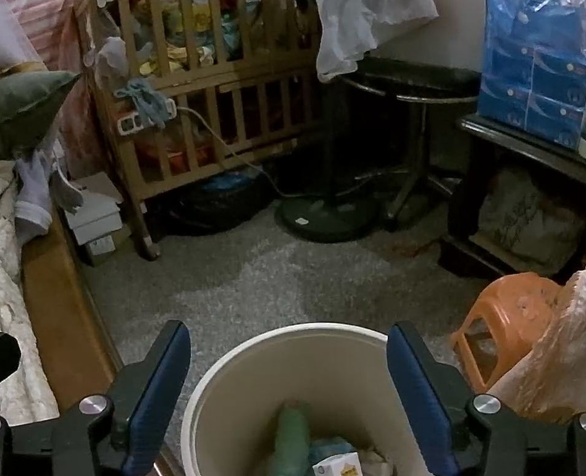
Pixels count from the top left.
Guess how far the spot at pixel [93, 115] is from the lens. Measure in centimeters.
130.5 centimeters
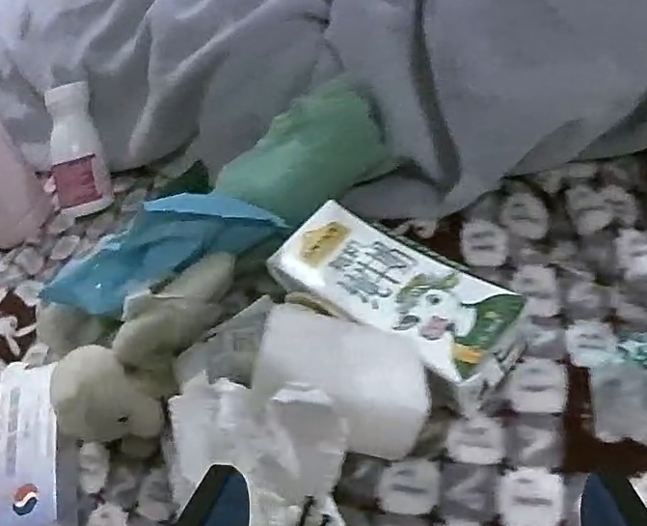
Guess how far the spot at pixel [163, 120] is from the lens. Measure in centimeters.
39.3 centimeters
